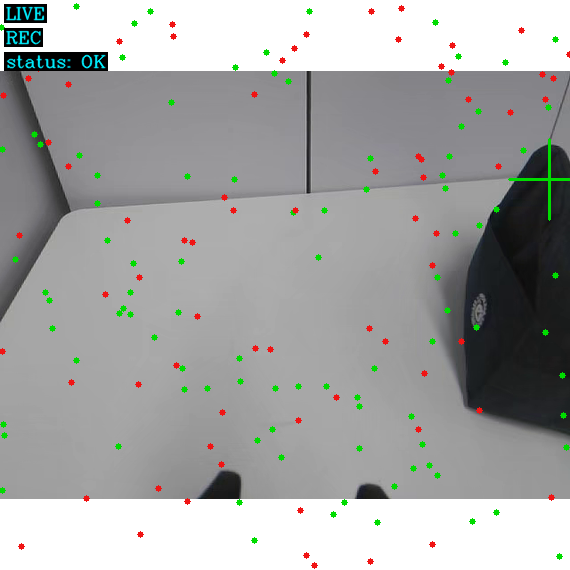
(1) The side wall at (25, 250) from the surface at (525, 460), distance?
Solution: around 636 millimetres
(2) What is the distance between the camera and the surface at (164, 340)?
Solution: around 467 millimetres
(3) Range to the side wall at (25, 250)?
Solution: around 609 millimetres
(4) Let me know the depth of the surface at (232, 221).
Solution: around 622 millimetres
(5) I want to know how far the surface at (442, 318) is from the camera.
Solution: around 481 millimetres
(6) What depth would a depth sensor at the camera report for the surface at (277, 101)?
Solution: around 610 millimetres
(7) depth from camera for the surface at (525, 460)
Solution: around 362 millimetres
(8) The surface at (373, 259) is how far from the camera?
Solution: around 555 millimetres
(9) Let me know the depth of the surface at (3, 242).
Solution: around 562 millimetres
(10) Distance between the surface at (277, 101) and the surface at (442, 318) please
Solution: around 365 millimetres
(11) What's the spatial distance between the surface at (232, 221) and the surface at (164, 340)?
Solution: around 219 millimetres
